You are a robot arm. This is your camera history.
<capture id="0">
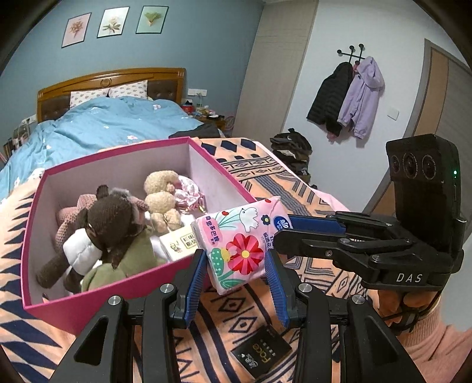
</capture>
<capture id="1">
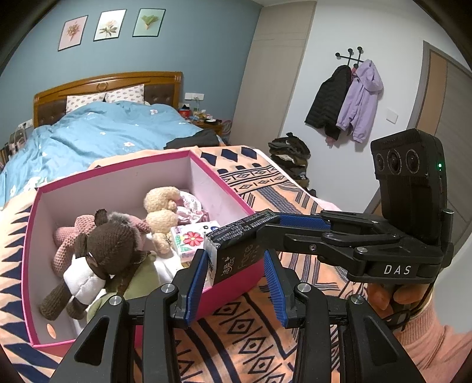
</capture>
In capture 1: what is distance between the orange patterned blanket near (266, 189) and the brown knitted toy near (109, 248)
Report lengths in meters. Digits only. 0.395
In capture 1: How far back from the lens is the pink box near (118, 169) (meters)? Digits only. 0.241
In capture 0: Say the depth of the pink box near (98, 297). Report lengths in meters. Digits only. 0.102
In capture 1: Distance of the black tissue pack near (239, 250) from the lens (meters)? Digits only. 0.122
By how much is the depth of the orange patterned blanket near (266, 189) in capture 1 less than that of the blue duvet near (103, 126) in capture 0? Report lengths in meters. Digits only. 0.359
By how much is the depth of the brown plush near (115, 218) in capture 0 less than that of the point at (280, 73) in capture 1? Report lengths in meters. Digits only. 1.343
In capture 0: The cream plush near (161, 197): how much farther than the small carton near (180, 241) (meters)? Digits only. 0.037
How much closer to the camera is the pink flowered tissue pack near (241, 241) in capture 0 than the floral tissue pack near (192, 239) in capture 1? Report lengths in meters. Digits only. 0.114
